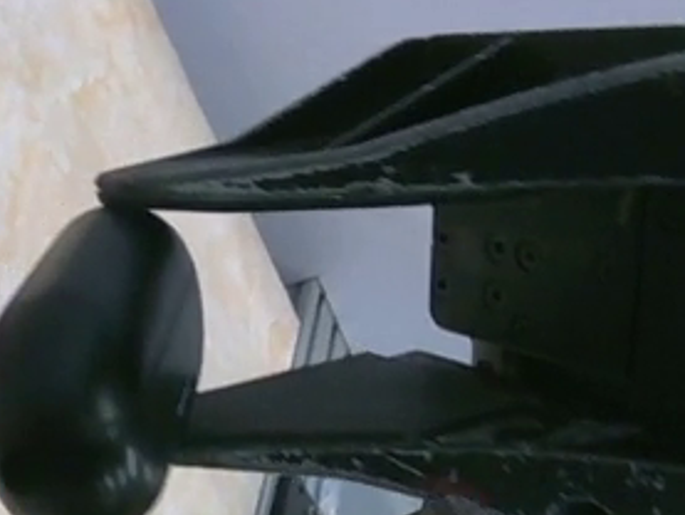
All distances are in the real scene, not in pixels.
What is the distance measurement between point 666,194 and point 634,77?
0.033 metres

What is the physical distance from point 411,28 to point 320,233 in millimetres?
173

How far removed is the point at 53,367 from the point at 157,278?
27mm

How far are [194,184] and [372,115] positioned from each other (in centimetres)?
4.9

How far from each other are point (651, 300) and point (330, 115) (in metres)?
0.066

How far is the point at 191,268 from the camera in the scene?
17.2 centimetres

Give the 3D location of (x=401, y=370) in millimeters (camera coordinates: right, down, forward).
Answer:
(11, 22, 212)

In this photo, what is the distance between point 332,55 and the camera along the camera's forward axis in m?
0.772

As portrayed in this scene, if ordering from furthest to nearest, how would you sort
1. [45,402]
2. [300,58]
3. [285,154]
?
[300,58]
[285,154]
[45,402]

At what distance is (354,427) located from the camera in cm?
18.2

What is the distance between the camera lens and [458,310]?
0.229m

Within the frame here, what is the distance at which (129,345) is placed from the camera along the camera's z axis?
143mm

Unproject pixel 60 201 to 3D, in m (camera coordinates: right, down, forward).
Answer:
(-0.136, -0.027, 0.505)

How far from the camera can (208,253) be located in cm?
66.9

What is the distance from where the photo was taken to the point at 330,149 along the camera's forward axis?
0.175 m

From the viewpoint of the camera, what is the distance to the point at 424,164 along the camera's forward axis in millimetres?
170

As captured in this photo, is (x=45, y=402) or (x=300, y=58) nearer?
(x=45, y=402)

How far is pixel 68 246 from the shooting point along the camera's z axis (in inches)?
6.27

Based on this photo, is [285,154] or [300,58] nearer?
[285,154]

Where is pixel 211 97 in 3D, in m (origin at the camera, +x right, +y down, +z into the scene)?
(-0.098, -0.115, 0.791)

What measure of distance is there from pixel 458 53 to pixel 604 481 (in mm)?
83

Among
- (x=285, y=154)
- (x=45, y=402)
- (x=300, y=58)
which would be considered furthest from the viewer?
(x=300, y=58)
